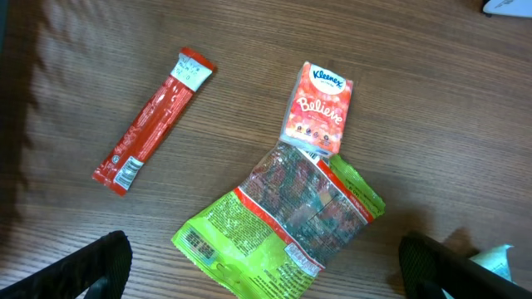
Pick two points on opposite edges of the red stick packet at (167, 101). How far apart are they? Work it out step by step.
Physical span ≈ 15.1 cm
Endpoints: (107, 186), (200, 55)
Span in the image = √((200 − 107)² + (186 − 55)²) = 161 px
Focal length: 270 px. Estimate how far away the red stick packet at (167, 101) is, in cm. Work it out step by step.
Depth = focal length × physical span / span in the image = 270 × 15.1 / 161 = 25.3 cm
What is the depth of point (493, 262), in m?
0.281
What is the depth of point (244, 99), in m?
0.265
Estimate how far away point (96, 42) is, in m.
0.244
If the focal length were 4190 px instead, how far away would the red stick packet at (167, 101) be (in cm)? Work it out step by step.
Depth = focal length × physical span / span in the image = 4190 × 15.1 / 161 = 393.0 cm
